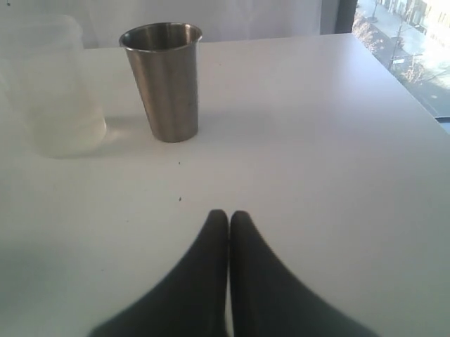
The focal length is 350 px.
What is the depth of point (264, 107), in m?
0.495
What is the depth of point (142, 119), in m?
0.484
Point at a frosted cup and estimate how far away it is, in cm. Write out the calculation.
Location: (43, 81)
Edges: (30, 17), (65, 155)
Size in pixels = sqrt((65 - 30)^2 + (155 - 17)^2) = 142 px
True size ≈ 15.5 cm
Depth = focal length * true size / size in pixels = 350 * 15.5 / 142 = 38.2 cm
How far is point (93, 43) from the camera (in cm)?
73.5
